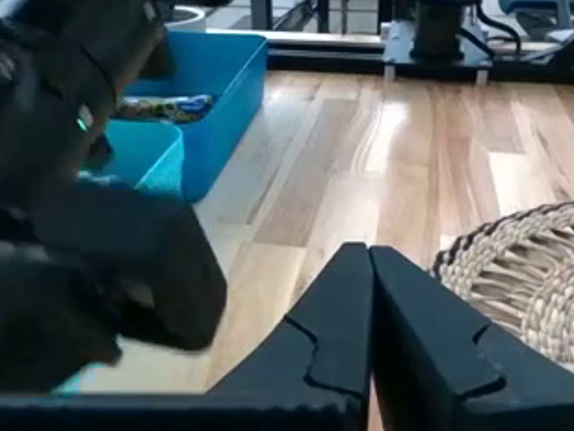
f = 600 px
The point at 383,177 has a depth from the camera of 49 cm.
The distance between the lens and the point at 26,272 is 16 cm.
From the lens, the point at 285,65 is about 77 cm away.
Measured in 3D, the distance from the point at 383,177 to the point at 534,235 is 14 cm.
From the lens, the point at 534,235 is about 40 cm away.
In the depth comparison of the point at 296,352 and the point at 504,32, the closer one is the point at 296,352.
The point at 296,352 and the point at 140,420 are 3 cm apart.
Along the camera's viewing axis, the point at 140,420 is 4 cm out.
